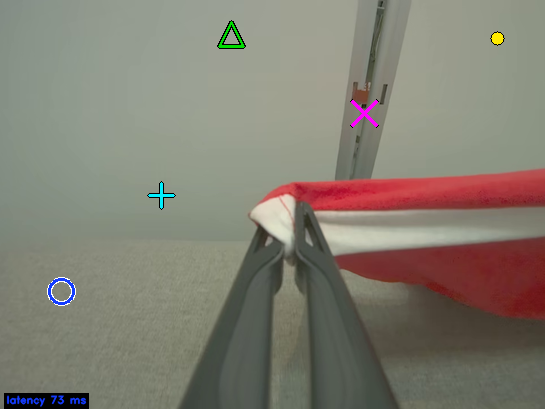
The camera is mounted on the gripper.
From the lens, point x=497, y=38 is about 0.408 metres away.
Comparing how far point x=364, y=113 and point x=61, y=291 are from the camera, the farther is point x=364, y=113.
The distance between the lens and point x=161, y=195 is 0.563 metres.
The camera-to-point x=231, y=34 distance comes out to 0.416 metres.
